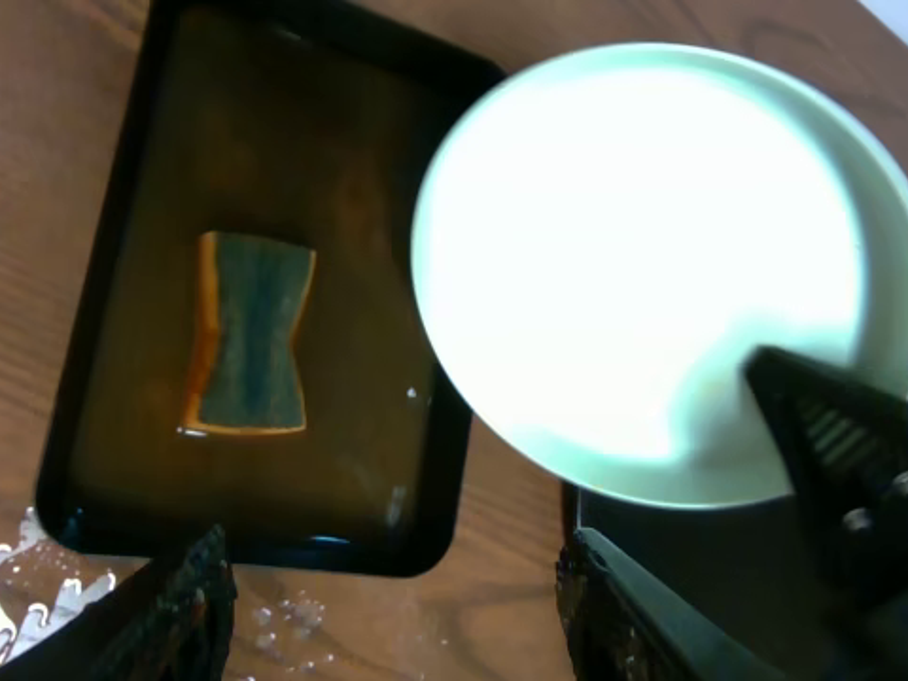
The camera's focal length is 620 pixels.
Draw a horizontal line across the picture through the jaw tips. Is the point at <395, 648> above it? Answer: Nope.
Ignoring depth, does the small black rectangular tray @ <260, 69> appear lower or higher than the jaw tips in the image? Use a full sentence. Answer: The small black rectangular tray @ <260, 69> is higher in the image.
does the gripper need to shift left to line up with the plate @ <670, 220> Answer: nope
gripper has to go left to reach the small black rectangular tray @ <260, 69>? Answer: yep
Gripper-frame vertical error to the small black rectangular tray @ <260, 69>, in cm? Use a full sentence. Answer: For the arm to point straight at the small black rectangular tray @ <260, 69>, its up/down shift in the tool frame is 5.9 cm up.
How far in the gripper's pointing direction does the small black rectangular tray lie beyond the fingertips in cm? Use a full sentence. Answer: The approach-axis offset between the TCP and the small black rectangular tray is 27.4 cm.
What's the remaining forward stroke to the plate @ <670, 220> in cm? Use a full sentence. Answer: The fingertips would come level with the plate @ <670, 220> after a forward move of 15.1 cm.
